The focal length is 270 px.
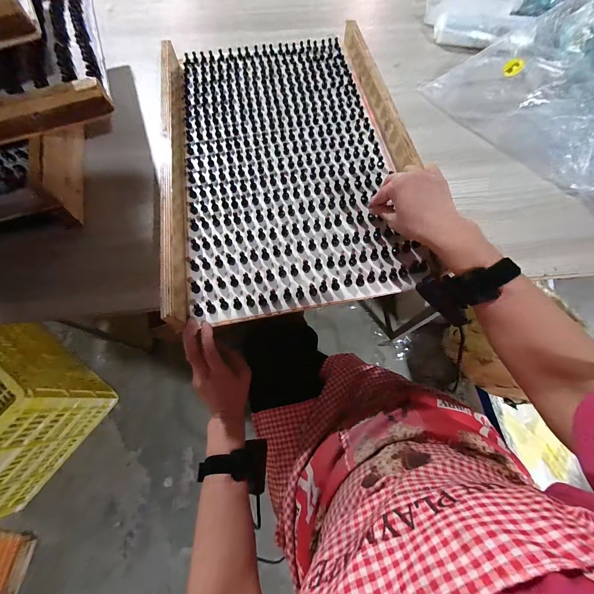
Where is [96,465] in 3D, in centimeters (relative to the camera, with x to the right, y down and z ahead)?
(-65.0, 54.8, 87.5)

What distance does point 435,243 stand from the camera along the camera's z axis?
1.011 ft

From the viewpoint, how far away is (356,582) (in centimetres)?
18.3

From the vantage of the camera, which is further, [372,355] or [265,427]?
[372,355]

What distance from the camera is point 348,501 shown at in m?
0.312

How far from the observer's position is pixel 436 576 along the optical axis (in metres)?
0.162

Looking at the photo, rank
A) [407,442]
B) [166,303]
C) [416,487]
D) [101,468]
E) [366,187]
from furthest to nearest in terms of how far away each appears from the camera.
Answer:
[101,468] > [366,187] > [407,442] > [166,303] > [416,487]

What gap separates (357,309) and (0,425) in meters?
1.096

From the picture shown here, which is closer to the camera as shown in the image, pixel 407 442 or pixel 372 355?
pixel 407 442

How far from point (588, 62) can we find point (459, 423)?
65.5 cm

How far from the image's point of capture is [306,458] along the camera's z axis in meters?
0.419

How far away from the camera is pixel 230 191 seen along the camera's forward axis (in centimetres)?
43.8

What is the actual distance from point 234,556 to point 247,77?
75.5cm

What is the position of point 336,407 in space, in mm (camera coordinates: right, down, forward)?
(68, 191, 468)

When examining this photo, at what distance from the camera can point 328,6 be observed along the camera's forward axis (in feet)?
2.903

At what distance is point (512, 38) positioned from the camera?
484mm

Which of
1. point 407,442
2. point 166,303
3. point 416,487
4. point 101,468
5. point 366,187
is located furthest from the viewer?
point 101,468

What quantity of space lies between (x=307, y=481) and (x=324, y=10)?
1.317 meters

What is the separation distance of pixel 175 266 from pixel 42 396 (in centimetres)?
66.0

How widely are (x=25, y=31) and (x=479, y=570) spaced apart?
2.041 feet

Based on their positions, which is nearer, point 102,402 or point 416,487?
point 416,487

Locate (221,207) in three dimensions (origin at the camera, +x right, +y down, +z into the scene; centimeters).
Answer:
(-12.0, -14.3, 42.8)

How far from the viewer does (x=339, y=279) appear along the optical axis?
1.258 feet
